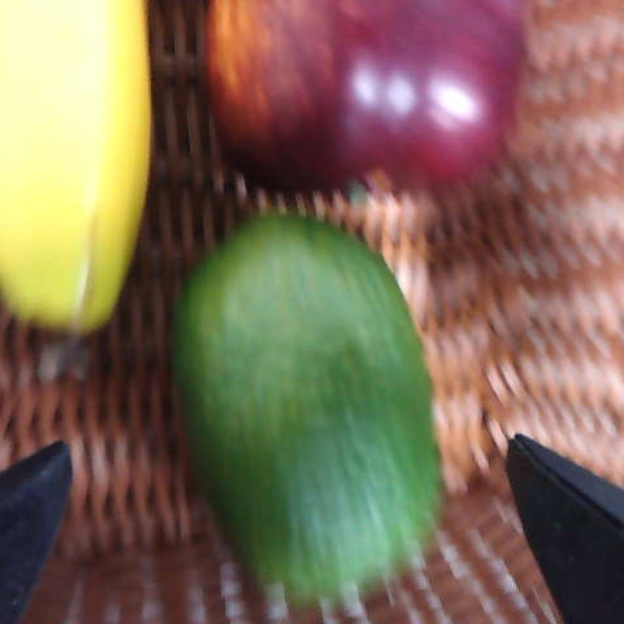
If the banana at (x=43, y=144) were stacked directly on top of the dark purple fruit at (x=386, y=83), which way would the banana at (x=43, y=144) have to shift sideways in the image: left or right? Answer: right
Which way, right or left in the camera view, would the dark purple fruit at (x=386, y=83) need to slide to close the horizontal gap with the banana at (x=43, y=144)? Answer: left
